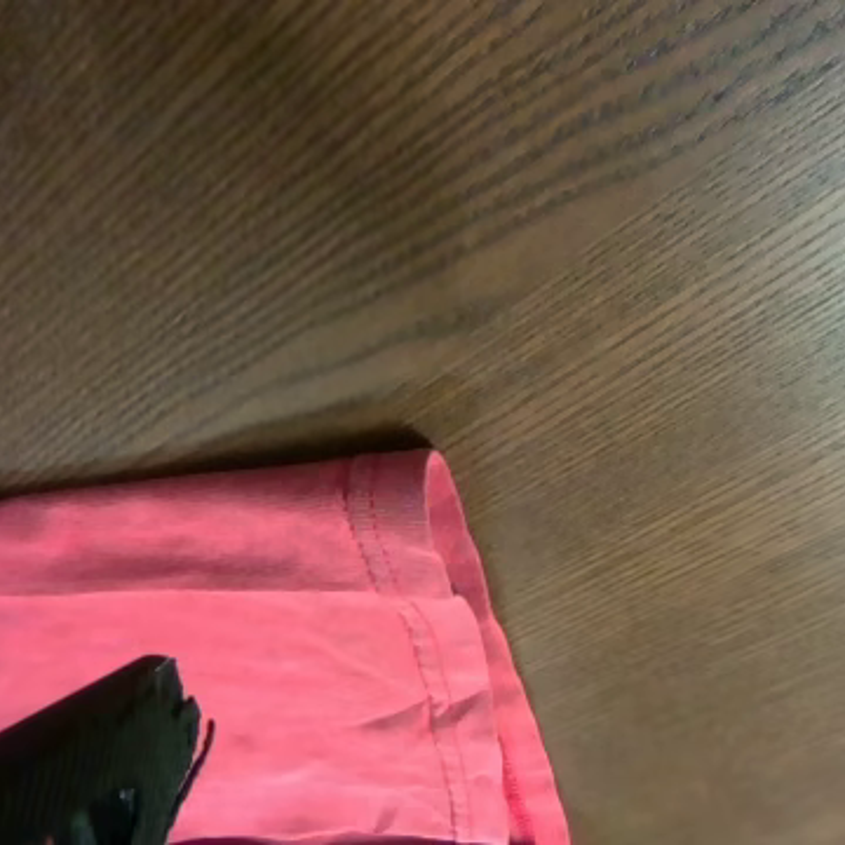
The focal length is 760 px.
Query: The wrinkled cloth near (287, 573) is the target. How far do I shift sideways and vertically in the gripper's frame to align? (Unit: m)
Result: Left: 0.065 m / down: 0.047 m.
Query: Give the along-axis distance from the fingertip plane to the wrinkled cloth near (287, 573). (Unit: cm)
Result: 9.0 cm.
